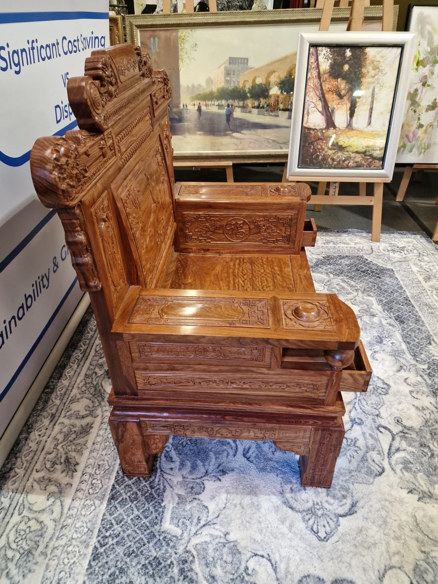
Checking: how far is the wooden chair backrest at pixel (112,173) from my camera right now? (Unit: cm)

119

Is the camera more than 70 cm away from the carved wooden bracket foot at pixel (322,456)? Return a boolean.

True

Find the distance between the gold picture frame at pixel (240,119) and the camera. (Unit: cm)

273

What is the depth value of the framed landscape painting at pixel (231,76)? (Unit: cm)

262

Report the depth value at the spot at pixel (295,311). (Unit: cm)

121

Which of these is closer to the viewer: the spot at pixel (54,396) or the spot at pixel (375,84)?

spot at pixel (54,396)

Give the depth of the spot at pixel (257,218) relative to the camera. (Unit: cm)

173

Report the point-to-point distance between the framed landscape painting at pixel (231,76) and the gold picture frame at pixel (240,119). (Unit: cm)

22

